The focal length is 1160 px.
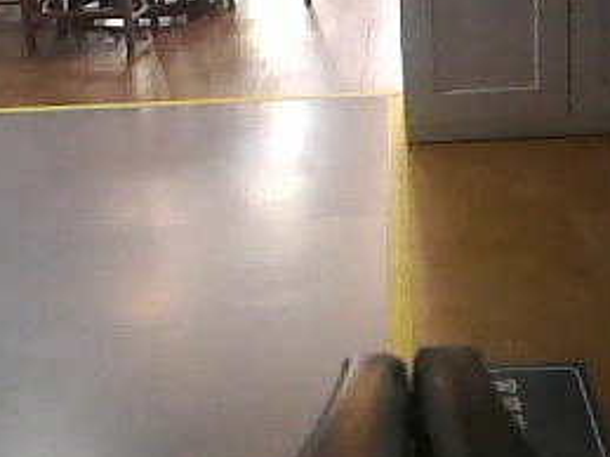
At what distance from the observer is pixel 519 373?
212.2 cm

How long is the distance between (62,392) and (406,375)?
7.198 ft

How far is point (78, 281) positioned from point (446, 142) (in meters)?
1.233

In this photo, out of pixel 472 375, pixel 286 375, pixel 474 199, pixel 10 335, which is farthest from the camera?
pixel 474 199

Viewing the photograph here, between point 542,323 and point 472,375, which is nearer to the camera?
point 472,375

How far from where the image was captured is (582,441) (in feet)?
6.233

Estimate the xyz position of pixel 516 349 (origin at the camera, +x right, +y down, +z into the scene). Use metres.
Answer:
(0.401, 0.231, 2.212)

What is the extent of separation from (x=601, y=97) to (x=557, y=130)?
0.545 ft

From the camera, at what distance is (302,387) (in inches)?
84.77

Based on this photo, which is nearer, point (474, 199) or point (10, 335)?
point (10, 335)

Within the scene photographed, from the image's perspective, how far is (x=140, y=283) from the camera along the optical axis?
268.2cm

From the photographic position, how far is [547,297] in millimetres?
2402

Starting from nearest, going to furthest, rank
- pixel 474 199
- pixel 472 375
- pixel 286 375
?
pixel 472 375
pixel 286 375
pixel 474 199

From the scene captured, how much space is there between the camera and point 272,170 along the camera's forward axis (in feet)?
10.945

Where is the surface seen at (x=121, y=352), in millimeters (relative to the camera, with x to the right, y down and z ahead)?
(-357, 241, 2366)

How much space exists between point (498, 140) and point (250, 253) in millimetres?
1007

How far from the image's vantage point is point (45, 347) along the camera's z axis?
95.42 inches

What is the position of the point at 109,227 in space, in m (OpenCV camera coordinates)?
(-0.493, -0.005, 3.034)

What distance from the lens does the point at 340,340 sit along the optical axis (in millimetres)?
2315

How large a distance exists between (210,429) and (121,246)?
944 mm

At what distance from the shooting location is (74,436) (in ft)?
6.842

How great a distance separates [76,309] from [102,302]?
0.190 ft

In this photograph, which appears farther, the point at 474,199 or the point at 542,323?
the point at 474,199
